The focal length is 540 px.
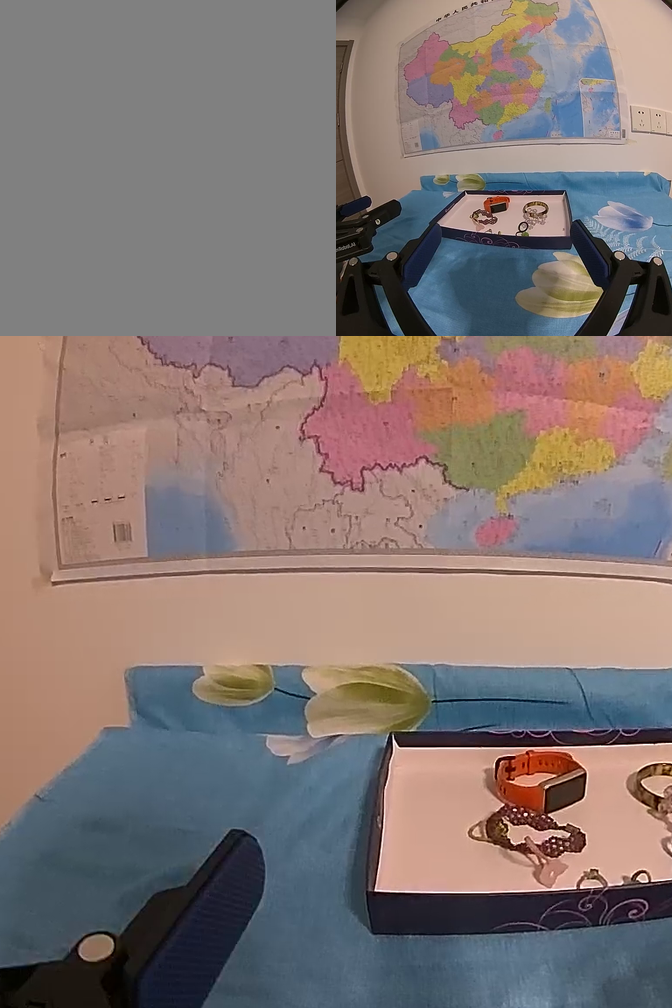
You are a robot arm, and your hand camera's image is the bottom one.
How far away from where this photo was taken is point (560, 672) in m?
0.485

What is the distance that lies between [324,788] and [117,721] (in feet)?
1.099

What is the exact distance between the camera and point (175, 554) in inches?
21.14

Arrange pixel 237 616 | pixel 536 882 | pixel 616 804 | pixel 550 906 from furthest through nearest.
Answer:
pixel 237 616 → pixel 616 804 → pixel 536 882 → pixel 550 906

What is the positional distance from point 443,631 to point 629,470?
0.777 feet

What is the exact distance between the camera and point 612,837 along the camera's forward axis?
31.0cm

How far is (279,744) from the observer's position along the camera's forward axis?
0.474 m

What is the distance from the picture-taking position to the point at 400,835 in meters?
0.342

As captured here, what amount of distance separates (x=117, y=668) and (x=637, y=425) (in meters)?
0.601

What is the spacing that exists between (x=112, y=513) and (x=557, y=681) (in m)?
0.497

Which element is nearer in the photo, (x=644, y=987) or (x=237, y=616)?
(x=644, y=987)

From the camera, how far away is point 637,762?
385mm

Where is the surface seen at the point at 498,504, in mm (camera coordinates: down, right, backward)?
(-154, 142, -459)

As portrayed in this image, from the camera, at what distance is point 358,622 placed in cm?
52.0

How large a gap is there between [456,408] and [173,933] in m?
0.472

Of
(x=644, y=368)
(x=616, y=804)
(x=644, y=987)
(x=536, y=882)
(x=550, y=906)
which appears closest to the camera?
(x=644, y=987)

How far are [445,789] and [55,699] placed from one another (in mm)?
510

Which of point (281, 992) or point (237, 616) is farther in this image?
point (237, 616)

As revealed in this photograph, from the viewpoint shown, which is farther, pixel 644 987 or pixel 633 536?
pixel 633 536

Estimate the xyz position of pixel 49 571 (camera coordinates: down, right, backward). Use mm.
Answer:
(-117, -352, -576)

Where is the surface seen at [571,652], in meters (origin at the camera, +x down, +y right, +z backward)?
(-0.020, 0.227, -0.488)

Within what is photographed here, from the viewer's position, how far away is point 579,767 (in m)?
0.364

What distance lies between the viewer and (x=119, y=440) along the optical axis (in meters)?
0.510
